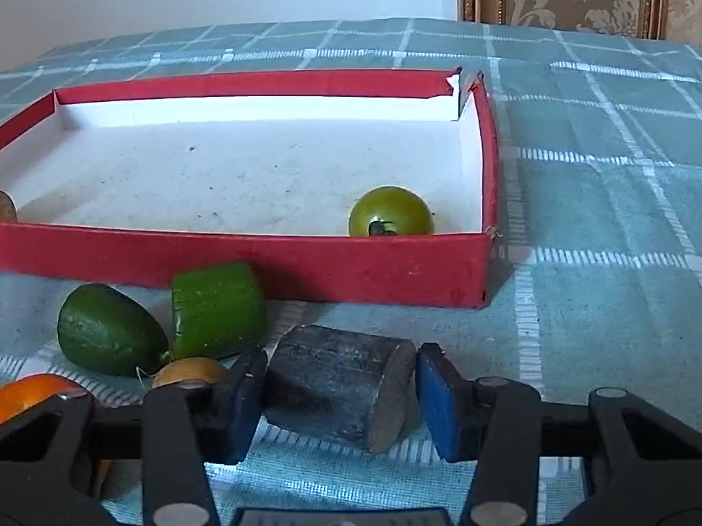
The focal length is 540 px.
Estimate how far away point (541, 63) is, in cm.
47.2
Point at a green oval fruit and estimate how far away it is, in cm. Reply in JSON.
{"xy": [110, 329], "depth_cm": 17.2}
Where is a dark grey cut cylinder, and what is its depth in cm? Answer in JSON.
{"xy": [340, 386], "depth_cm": 11.9}
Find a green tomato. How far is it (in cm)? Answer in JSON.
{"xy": [390, 214], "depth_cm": 20.8}
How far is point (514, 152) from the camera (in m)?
0.316
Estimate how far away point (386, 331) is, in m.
0.196
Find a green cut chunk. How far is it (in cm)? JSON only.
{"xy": [217, 309], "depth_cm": 17.6}
